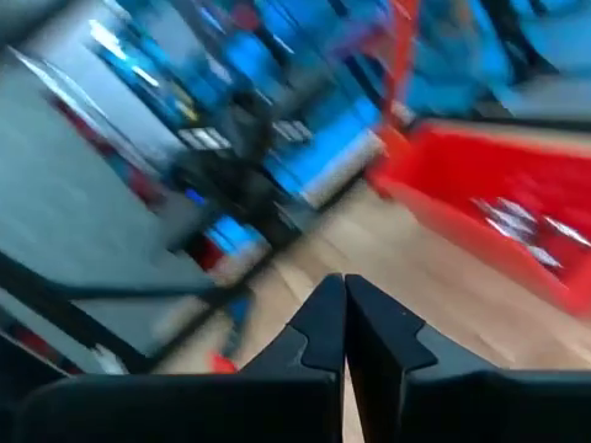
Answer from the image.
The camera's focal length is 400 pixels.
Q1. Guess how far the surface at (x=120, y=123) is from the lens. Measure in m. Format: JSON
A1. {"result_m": 2.53}

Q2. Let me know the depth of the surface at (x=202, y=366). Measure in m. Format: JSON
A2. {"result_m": 0.66}

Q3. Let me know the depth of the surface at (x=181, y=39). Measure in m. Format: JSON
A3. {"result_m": 2.68}

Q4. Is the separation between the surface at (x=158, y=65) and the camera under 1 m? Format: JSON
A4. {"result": false}

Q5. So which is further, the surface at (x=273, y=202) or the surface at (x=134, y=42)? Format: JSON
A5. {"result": "surface at (x=134, y=42)"}

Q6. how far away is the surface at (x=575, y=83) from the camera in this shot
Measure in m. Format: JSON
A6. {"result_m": 2.09}

